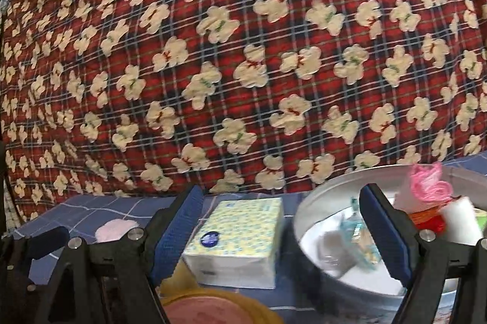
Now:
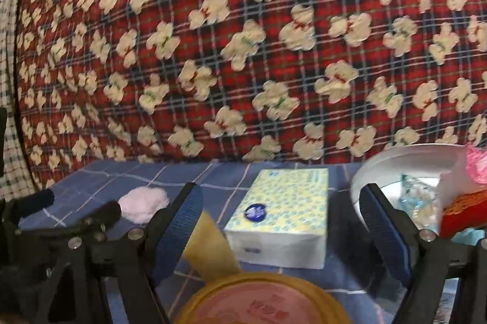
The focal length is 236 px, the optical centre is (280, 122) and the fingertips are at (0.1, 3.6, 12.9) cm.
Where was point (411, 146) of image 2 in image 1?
[366, 170]
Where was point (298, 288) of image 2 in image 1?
[238, 302]
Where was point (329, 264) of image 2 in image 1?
[280, 284]
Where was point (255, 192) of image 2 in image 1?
[211, 221]
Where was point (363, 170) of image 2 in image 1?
[309, 199]
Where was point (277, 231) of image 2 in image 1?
[226, 254]
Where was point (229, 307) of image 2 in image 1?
[179, 315]
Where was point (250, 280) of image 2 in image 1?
[198, 295]
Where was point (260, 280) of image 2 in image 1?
[207, 295]
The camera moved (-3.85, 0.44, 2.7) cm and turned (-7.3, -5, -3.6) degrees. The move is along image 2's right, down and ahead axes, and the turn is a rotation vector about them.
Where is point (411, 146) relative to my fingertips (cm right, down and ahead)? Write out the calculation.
In image 1: (366, 170)
Lens distortion: too large to triangulate
Estimated depth ≈ 31.3 cm
Right of the camera ≈ 19.7 cm
Down from the camera ≈ 3.6 cm
Offset = (right, down, depth) − fingertips = (19.7, 3.6, 31.3) − (0.1, 3.6, 12.9) = (19.6, 0.0, 18.4) cm
Between the fingers? no
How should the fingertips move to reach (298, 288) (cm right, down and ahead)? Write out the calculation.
In image 1: (238, 302)
Lens distortion: too large to triangulate
Estimated depth ≈ 12.5 cm
Right of the camera ≈ 1.2 cm
Down from the camera ≈ 10.8 cm
Offset = (right, down, depth) − fingertips = (1.2, 10.8, 12.5) − (0.1, 3.6, 12.9) = (1.1, 7.2, -0.4) cm
Between the fingers? no
